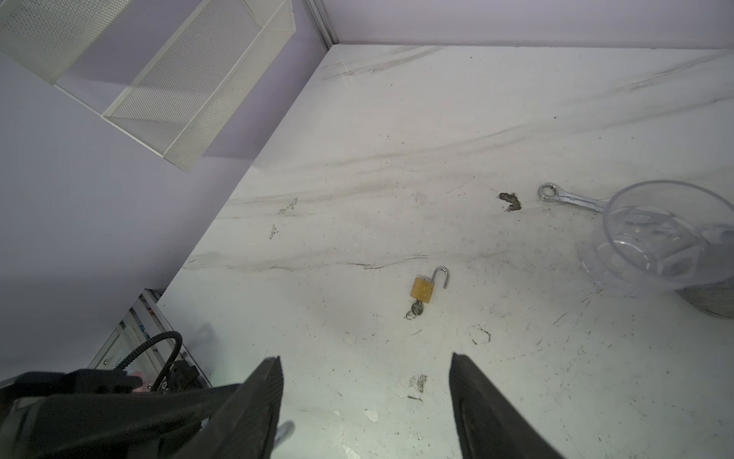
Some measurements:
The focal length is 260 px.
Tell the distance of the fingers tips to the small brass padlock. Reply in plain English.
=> The small brass padlock is 25.3 centimetres away.
